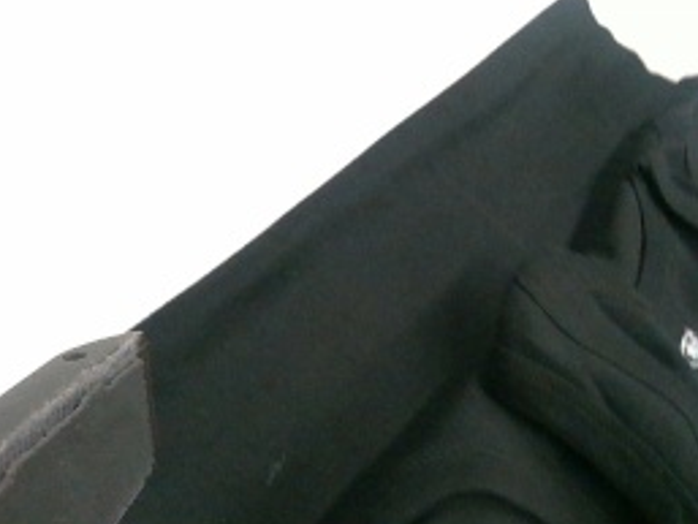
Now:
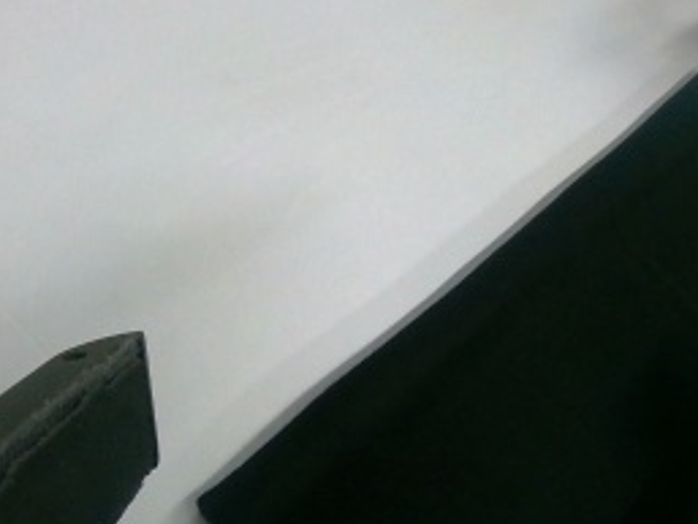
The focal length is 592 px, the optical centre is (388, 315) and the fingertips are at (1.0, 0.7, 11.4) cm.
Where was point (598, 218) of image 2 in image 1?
[415, 160]
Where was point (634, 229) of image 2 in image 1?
[451, 166]
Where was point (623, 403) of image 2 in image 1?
[422, 322]
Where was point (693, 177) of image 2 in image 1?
[523, 112]
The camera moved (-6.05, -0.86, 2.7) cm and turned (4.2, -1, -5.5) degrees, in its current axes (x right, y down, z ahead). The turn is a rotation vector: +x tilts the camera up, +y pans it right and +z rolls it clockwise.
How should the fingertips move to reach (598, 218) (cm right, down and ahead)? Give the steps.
Match in image 1: (415, 160)
Lens distortion: small
Corrected for the turn = (415, 160) rotated by (-4.2, 1, 5.5) degrees = (437, 209)
Disparity in x = 437 - 598 = -161 px
Pixels from centre = 437 - 388 = 49 px
Depth = (focal length · move right - pixels from centre · move ahead) / disparity = (592 · (-6.05) - 49 · 2.7) / (-161) = (-3581.6 - 132.3) / (-161) = -3713.9 / (-161) = 23.1 cm
Right of the camera = (x - centre x) · depth / focal length = (598 - 388) · 23.1 / 592 = 8.2 cm
Down from the camera = (y - centre y) · depth / focal length = (218 - 315) · 23.1 / 592 = -3.8 cm
From the fingertips = (right, down, depth) - fingertips = (8.2, -3.8, 23.1) - (1.0, 0.7, 11.4) = (7.2, -4.5, 11.7) cm
Is that point where the fingertips would close? no
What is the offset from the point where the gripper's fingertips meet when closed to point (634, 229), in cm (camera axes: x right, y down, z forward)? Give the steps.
Match in image 1: (451, 166)
Lens distortion: small
Corrected for the turn = (451, 166) rotated by (-4.2, 1, 5.5) degrees = (472, 218)
Disparity in x = 472 - 634 = -162 px
Pixels from centre = 472 - 388 = 84 px
Depth = (focal length · move right - pixels from centre · move ahead) / disparity = (592 · (-6.05) - 84 · 2.7) / (-162) = (-3581.6 - 226.8) / (-162) = -3808.4 / (-162) = 23.5 cm
Right of the camera = (x - centre x) · depth / focal length = (634 - 388) · 23.5 / 592 = 9.8 cm
Down from the camera = (y - centre y) · depth / focal length = (229 - 315) · 23.5 / 592 = -3.4 cm
From the fingertips = (right, down, depth) - fingertips = (9.8, -3.4, 23.5) - (1.0, 0.7, 11.4) = (8.8, -4.1, 12.1) cm
Is that point where the fingertips would close? no
